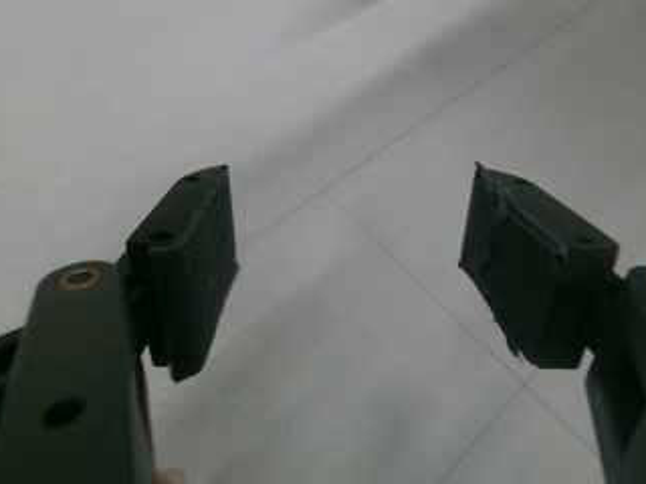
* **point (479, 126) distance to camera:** 18.1 cm.
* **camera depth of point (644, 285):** 7.2 cm.
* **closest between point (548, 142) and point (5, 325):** Point (5, 325).
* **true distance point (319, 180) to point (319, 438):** 8.9 cm.
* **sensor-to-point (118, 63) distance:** 18.8 cm.
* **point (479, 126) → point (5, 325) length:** 18.3 cm.
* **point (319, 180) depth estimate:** 16.4 cm.
